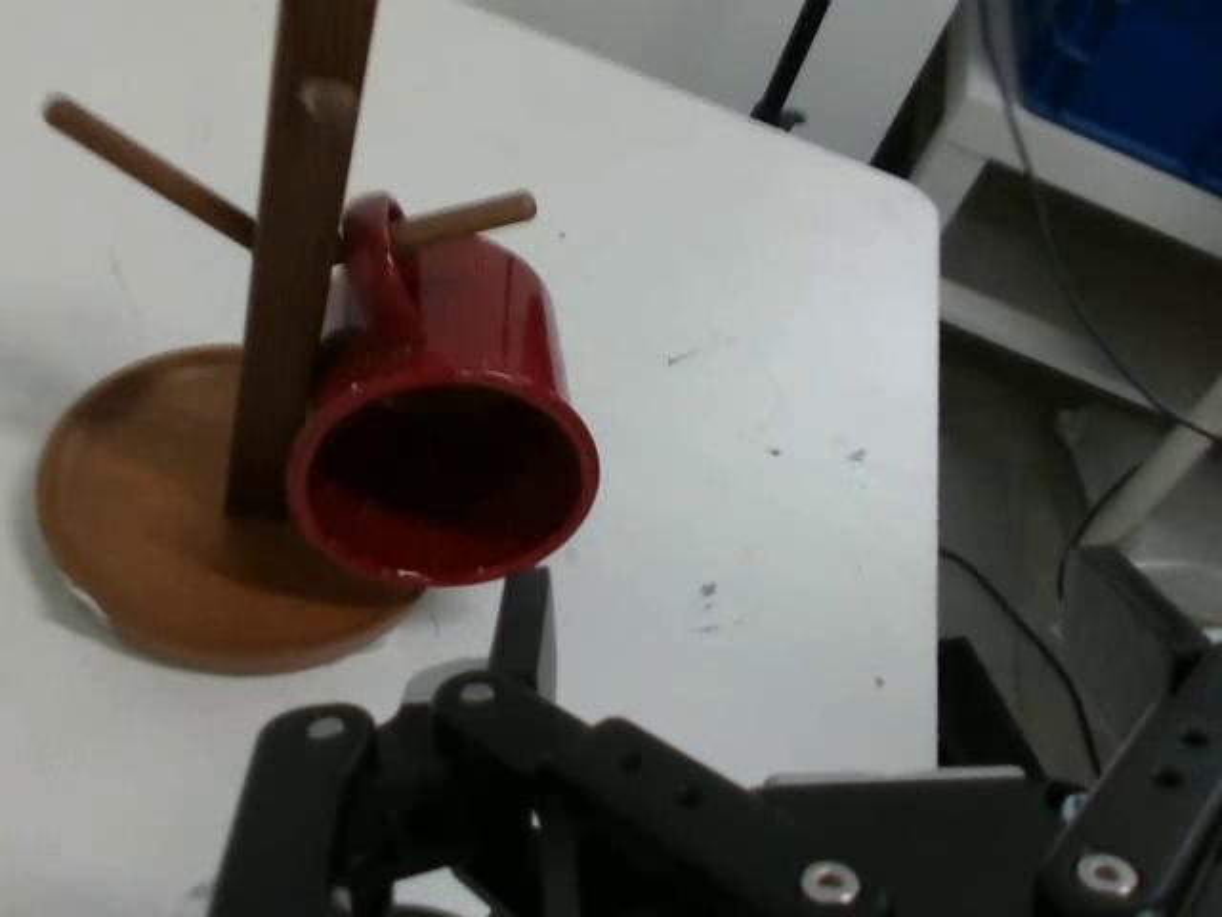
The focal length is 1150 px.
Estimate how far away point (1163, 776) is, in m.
0.110
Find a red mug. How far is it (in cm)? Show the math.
Position in the image: (443, 463)
Edges: (418, 584), (494, 245)
Size in pixels = √((494 − 418)² + (584 − 245)²) = 347 px
True size ≈ 12.2 cm
Depth = focal length × true size / size in pixels = 1150 × 12.2 / 347 = 40.4 cm
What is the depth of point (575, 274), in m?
0.612
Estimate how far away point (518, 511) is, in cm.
41.3
